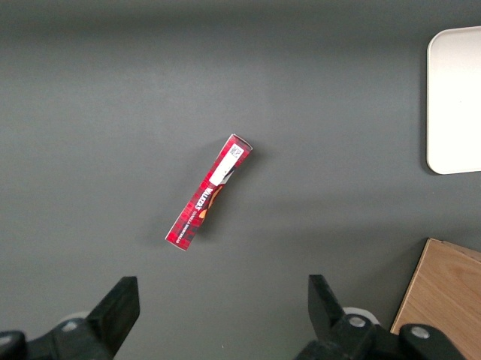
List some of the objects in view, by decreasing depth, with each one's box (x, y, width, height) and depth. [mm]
white plastic tray: [427, 26, 54, 148], 535 mm
red snack box: [165, 134, 88, 116], 472 mm

